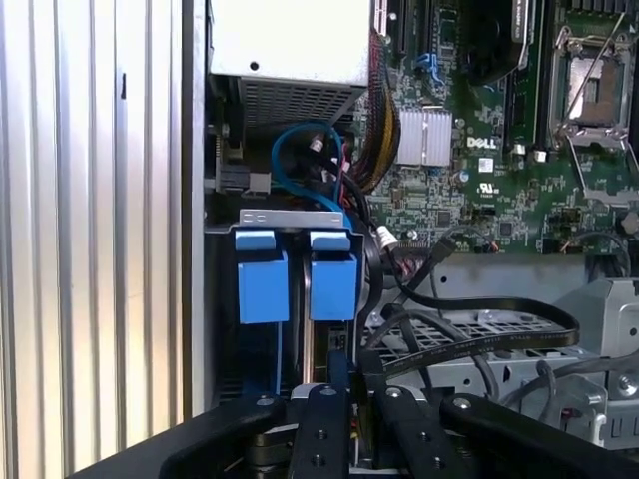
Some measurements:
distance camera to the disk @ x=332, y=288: 17.1 cm.
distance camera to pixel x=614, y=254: 35.7 cm.
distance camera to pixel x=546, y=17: 31.7 cm.
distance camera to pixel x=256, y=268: 16.4 cm.
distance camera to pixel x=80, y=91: 28.8 cm.
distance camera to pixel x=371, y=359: 14.9 cm.
